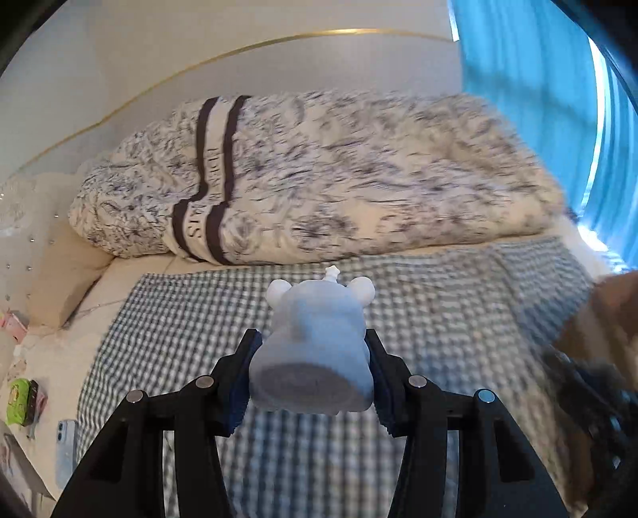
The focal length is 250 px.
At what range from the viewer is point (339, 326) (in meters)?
0.09

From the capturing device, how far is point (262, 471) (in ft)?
0.69

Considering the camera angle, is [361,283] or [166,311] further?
[166,311]

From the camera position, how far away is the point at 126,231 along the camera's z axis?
0.50 meters

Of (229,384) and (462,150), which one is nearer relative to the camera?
(229,384)

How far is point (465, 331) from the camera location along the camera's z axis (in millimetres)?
297

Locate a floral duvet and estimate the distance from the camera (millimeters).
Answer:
(319,179), 524 millimeters

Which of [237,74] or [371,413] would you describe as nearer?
[371,413]

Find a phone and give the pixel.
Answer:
[66, 450]

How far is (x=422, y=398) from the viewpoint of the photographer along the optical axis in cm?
6.5

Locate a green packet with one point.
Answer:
(20, 399)

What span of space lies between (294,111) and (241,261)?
0.48 meters

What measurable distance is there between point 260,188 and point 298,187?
0.10 m

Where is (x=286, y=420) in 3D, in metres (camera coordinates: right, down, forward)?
(-0.029, 0.178, 0.258)

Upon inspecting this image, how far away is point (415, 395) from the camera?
0.07 meters

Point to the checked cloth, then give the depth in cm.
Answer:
(439,319), 32.3 cm

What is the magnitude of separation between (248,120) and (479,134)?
644mm

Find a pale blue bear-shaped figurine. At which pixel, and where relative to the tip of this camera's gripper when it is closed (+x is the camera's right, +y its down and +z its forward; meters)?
(315, 343), offset (0.002, -0.013, -0.055)

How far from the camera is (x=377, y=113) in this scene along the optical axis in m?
0.56

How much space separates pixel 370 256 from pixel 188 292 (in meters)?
0.36

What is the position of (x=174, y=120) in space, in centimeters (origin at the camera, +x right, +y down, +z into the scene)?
(-44.8, -50.3, 60.1)

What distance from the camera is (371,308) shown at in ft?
1.20
